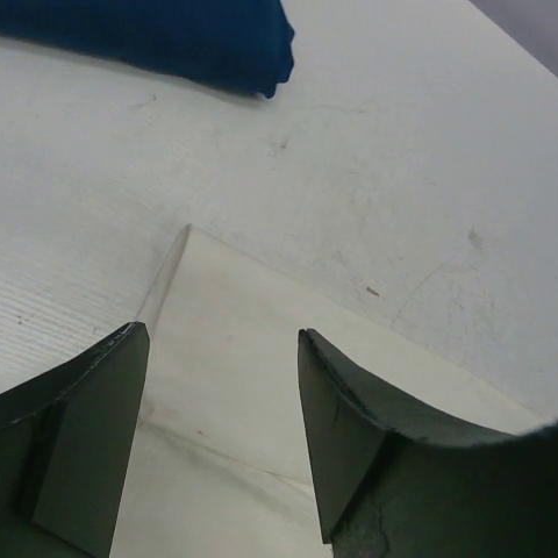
Operator: how far the spot @ (238, 292) from gripper fingers
Robot: About 139 mm straight-line.
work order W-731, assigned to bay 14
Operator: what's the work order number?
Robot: the work order number is W-731.
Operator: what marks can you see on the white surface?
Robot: it has some small dark smudges and faint scratches.
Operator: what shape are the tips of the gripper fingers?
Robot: they taper to a narrow, pointed end.
Operator: How far is the spot @ (158, 35) from the end effector fingertips?
Robot: Estimated at 205 mm.
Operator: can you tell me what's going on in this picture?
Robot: a dark two-fingered gripper is over a cream, cloth-like sheet on a scuffed white surface, with a dark blue item near the top.
